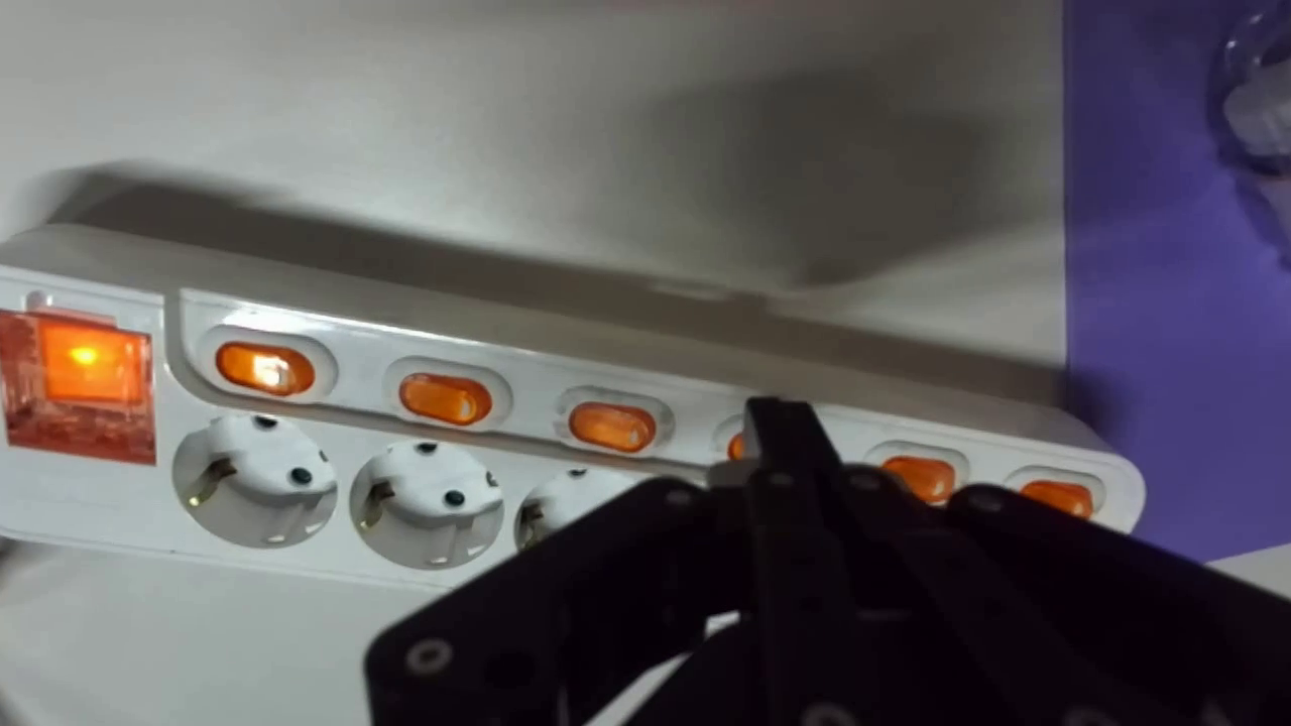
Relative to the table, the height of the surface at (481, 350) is three centimetres.
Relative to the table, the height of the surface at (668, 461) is three centimetres.
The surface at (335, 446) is four centimetres above the table.
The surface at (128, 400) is four centimetres above the table.
